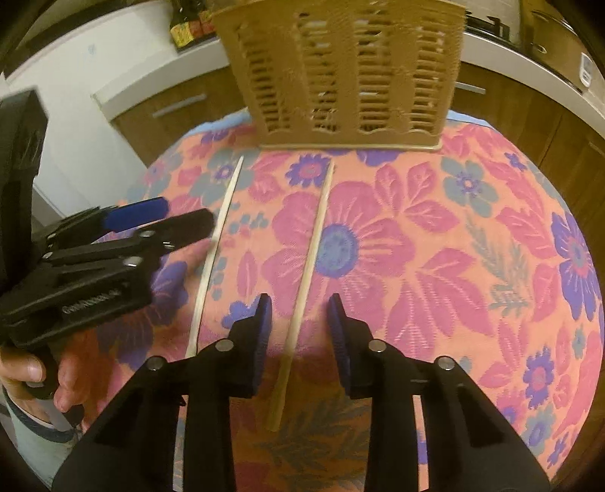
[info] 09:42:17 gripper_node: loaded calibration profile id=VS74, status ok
**I need to know: is the spot at pixel (x=447, y=221) nearer the camera than the spot at pixel (x=338, y=411) is?**
Nope

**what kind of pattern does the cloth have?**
it has a floral print with pink, purple and bluish flowers and leaves on an orange background.

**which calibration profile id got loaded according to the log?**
it's VS74

**Between the spot at pixel (x=469, y=174) and the round worktop @ (x=492, y=235), what's the distance? Answer in centimeters. Tell me briefly.**
Approximately 6.4 cm.

**Which one's further back, the slatted tan utensil basket @ (x=340, y=72) or the spot at pixel (x=421, y=134)? Answer in a sentence.**
The spot at pixel (x=421, y=134) is more distant.

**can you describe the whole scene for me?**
two thin sticks lie on a table covered with a flowery cloth, with a tan slatted basket standing behind them. black gripper fingers reach in from the bottom, and a hand holds another black gripper on the left. there are kitchen counters and wooden cabinets in the background.

**So how far away from us is the round worktop @ (x=492, y=235) in this picture? Answer in centimeters. Tell me briefly.**
Roughly 13.2 cm from the viewpoint.

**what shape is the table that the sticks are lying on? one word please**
round

